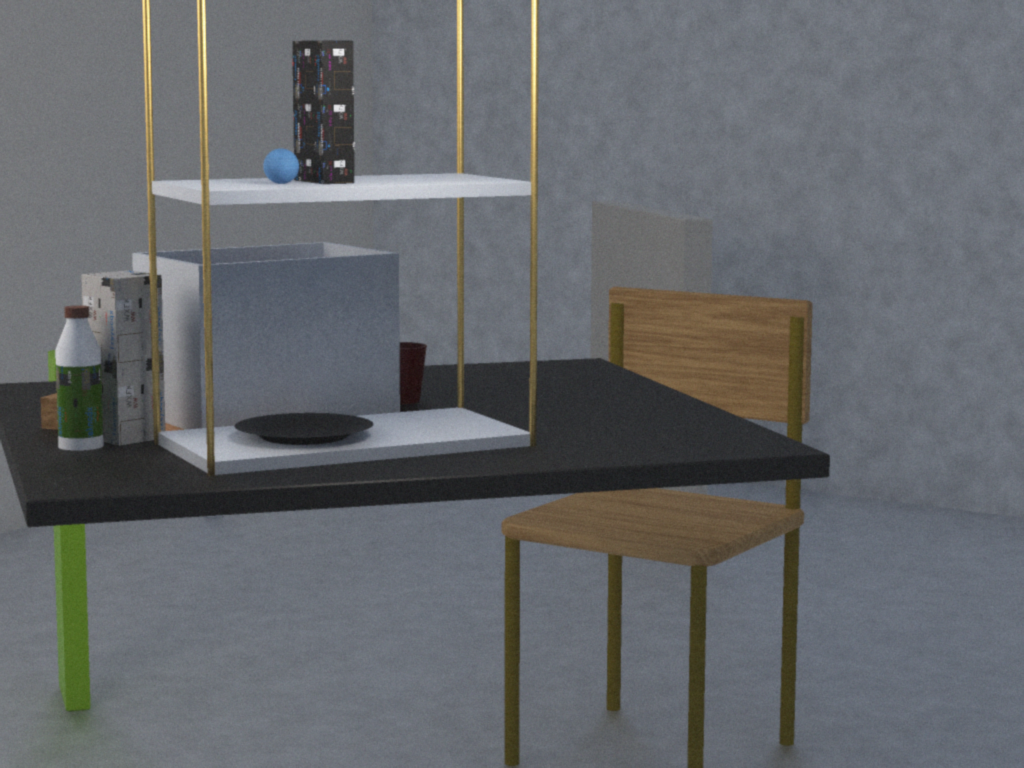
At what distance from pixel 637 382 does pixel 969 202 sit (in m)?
2.952

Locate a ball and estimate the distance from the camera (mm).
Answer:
[281, 166], 2438 mm

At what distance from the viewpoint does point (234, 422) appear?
104.50 inches

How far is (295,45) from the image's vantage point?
249.8 centimetres

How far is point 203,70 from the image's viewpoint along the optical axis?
2.302 meters

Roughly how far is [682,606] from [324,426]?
94.78 inches

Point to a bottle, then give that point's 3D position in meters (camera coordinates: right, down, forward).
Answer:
[79, 383], at (-0.534, -0.001, 2.514)

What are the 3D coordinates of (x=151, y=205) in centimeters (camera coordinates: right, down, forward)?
(-44.6, -22.1, 251.8)

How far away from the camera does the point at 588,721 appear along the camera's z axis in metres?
4.009

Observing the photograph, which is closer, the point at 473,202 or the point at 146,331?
the point at 146,331

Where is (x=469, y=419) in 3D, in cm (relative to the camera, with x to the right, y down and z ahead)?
(-5.6, 4.6, 266.2)

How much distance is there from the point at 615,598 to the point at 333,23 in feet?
10.263

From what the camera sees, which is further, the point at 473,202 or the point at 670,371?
the point at 473,202

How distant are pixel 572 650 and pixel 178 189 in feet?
7.507

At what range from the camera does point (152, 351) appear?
2548 mm

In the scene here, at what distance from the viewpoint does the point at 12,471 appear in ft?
8.139

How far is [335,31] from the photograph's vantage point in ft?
21.726

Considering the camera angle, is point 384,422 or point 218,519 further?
point 218,519

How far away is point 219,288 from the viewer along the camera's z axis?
102.99 inches
